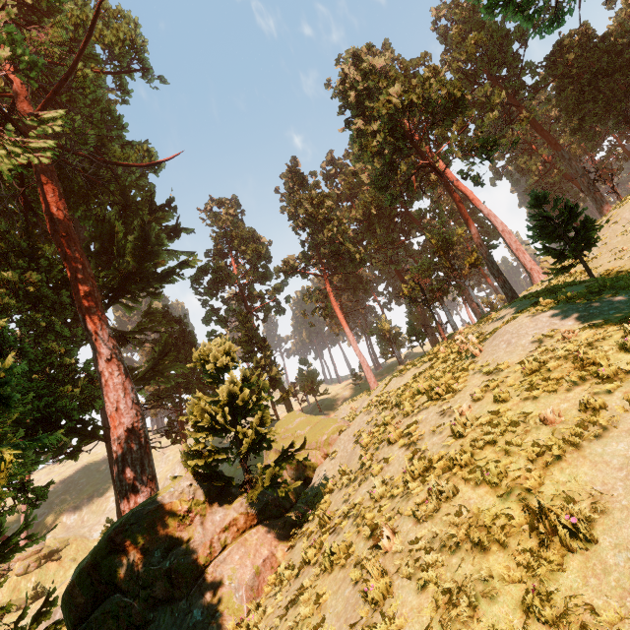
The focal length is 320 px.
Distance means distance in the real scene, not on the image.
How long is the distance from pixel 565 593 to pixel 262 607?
25.3 ft

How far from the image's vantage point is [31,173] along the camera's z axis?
24.3m

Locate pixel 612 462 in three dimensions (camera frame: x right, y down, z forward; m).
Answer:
(4.56, 2.25, 4.82)

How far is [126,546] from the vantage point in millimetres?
10094

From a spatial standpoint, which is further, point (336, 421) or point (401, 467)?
point (336, 421)

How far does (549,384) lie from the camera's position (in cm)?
703

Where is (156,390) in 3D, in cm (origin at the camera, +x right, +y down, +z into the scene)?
(-1949, 923, 3862)

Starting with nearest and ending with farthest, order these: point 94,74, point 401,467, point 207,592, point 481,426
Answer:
point 481,426 → point 401,467 → point 207,592 → point 94,74

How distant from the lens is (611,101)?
33.4m

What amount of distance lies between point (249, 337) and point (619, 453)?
31861mm

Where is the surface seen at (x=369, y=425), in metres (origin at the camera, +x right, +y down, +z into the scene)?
(2.46, 4.99, 14.20)

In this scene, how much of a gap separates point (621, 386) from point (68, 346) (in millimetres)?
27257

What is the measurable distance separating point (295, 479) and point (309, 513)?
6500 mm

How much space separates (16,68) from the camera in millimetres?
20703

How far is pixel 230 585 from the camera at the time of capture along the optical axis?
962cm

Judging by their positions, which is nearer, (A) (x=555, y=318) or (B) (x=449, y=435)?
(B) (x=449, y=435)

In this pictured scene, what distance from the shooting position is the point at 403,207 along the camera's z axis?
45562 mm

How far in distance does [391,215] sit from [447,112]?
24260 millimetres

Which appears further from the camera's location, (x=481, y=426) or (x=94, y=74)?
(x=94, y=74)

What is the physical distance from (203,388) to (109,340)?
2320 centimetres

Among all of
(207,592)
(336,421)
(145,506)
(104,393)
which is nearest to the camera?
(207,592)

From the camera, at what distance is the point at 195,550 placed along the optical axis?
10156mm

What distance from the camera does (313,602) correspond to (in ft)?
21.5
